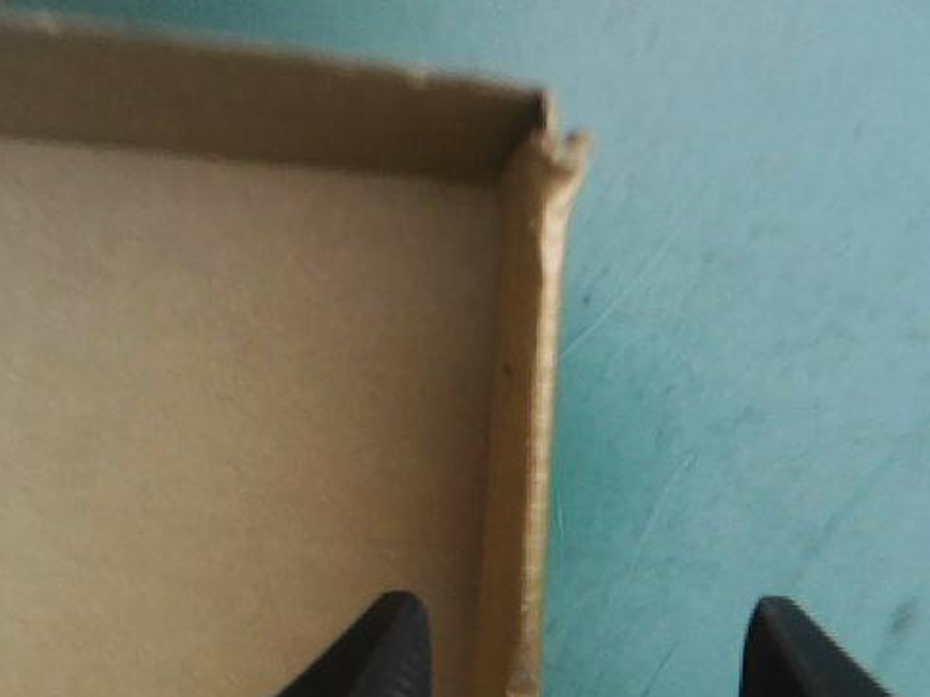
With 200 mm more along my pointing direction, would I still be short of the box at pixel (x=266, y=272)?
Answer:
No
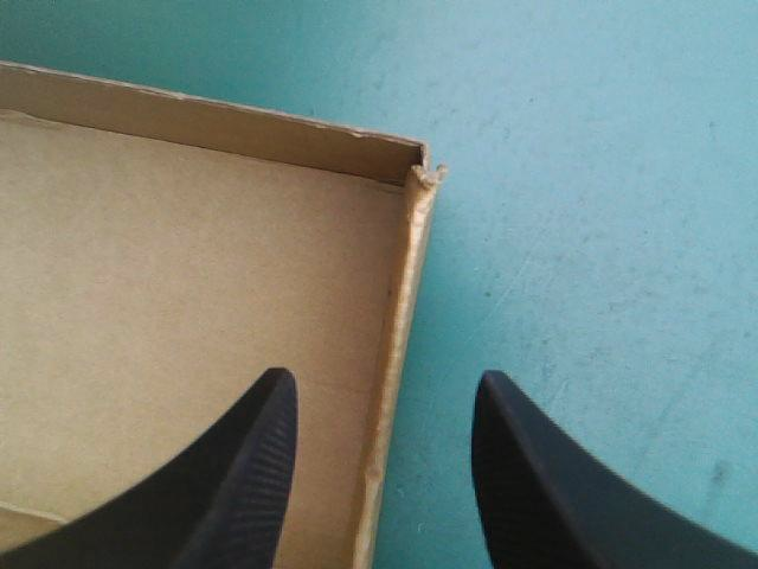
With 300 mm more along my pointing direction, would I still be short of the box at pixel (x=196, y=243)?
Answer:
No
